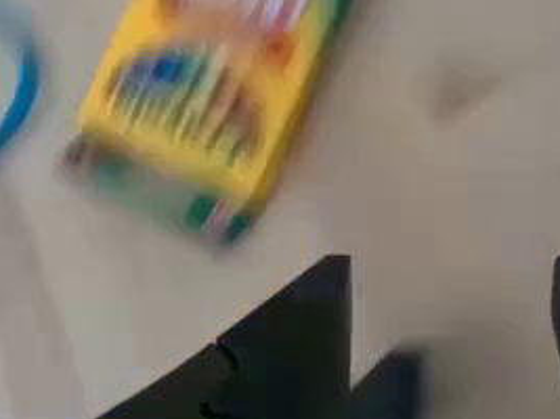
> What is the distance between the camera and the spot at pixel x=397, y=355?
Somewhere near 18.6 centimeters.
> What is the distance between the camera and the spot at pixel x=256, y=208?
Somewhere near 21.1 centimeters.
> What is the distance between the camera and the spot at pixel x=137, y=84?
Somewhere near 22.8 centimeters.
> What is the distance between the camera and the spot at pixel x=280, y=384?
Somewhere near 6.7 centimeters.
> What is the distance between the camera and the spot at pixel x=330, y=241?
Somewhere near 20.1 centimeters.
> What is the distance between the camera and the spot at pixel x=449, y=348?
Somewhere near 18.2 centimeters.
